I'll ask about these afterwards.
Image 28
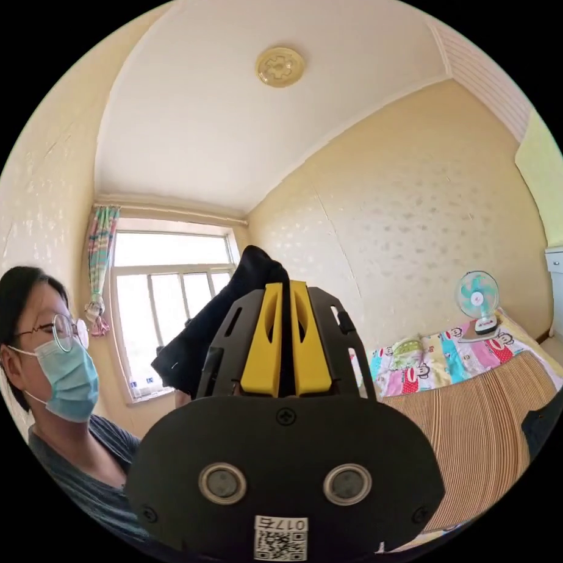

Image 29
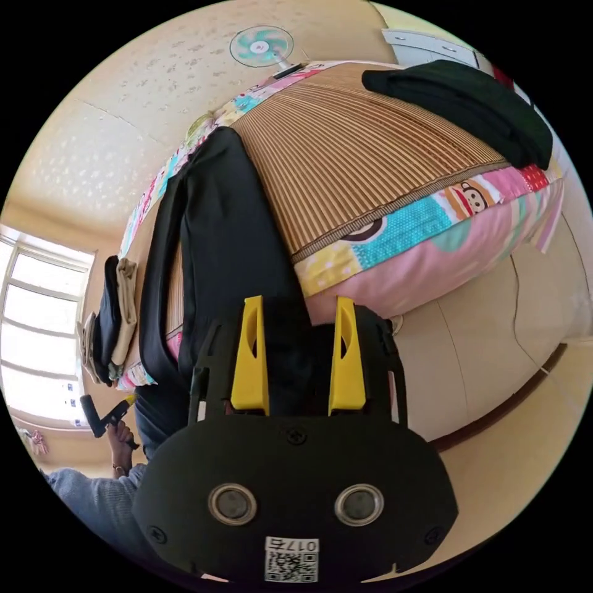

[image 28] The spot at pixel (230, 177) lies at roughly 2.00 metres from the camera.
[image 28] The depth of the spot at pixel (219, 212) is 2.43 metres.
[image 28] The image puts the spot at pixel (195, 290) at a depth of 2.03 metres.
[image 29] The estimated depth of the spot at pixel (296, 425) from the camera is 0.05 metres.
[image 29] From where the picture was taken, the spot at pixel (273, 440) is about 0.04 metres away.
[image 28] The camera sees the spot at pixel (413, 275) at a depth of 1.31 metres.
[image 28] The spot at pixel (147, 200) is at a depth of 1.65 metres.
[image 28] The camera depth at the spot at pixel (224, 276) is 2.41 metres.
